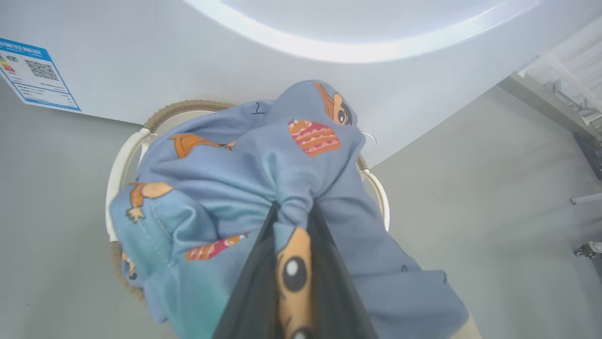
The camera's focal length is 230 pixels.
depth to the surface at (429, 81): 28.3 centimetres
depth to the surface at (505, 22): 21.7 centimetres
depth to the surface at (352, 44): 24.7 centimetres
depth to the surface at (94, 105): 27.0 centimetres
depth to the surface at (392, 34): 23.9 centimetres
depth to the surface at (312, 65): 25.2 centimetres
